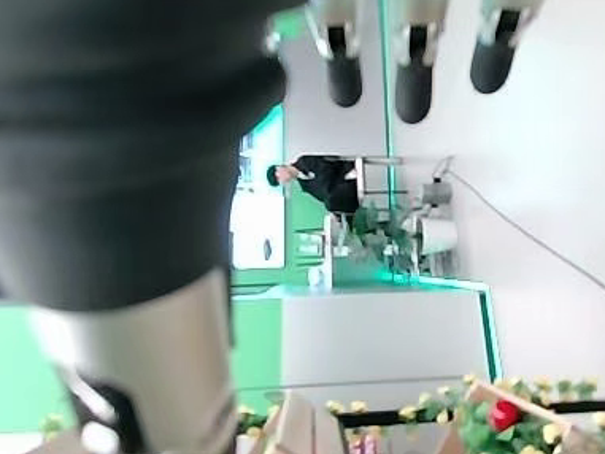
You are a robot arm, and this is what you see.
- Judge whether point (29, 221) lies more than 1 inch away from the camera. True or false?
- true
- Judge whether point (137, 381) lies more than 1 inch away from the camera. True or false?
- true
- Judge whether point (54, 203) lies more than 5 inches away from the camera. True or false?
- false
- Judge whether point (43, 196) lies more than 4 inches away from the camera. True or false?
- false
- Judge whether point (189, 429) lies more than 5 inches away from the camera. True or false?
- false
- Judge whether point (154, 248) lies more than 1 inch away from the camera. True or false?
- true
